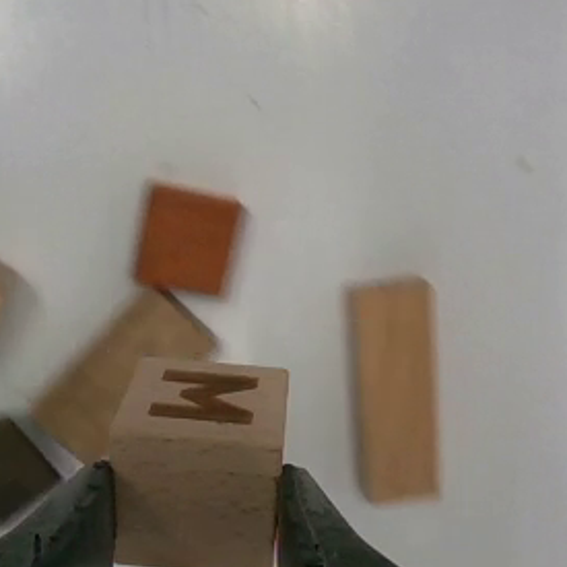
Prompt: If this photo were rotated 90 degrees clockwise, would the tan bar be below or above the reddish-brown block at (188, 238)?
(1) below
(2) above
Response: (1)

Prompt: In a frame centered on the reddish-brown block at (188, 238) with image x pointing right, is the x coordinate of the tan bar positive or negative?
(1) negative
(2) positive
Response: (2)

